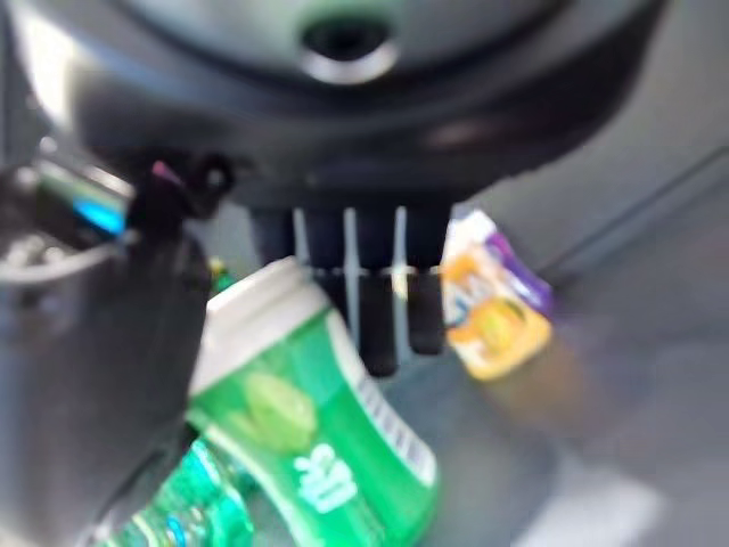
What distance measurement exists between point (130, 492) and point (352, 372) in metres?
0.049

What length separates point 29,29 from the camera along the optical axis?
1.61 inches

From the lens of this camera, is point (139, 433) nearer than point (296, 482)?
Yes

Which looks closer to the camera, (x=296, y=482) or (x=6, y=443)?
(x=6, y=443)

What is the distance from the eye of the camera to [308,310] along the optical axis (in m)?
0.081

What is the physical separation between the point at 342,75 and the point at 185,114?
22mm

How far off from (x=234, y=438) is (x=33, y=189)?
59 millimetres

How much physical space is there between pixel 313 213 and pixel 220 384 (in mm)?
60

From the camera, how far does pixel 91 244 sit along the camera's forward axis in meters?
0.048

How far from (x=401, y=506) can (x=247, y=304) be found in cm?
6.0

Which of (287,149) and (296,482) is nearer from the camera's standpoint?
(287,149)

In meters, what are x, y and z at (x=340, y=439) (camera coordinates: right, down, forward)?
(-0.005, 0.036, 0.081)

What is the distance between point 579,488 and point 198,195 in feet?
0.399

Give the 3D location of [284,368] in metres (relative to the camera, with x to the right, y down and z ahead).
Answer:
(-0.018, 0.019, 0.077)

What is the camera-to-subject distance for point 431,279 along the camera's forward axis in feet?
0.419

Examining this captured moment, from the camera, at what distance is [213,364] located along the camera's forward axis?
0.243 ft

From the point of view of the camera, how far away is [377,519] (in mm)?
82

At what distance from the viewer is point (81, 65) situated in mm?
42

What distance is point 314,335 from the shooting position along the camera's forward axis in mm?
80

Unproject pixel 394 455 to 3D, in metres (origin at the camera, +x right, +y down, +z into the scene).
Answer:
(0.008, 0.042, 0.085)

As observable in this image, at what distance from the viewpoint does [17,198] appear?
0.046 metres
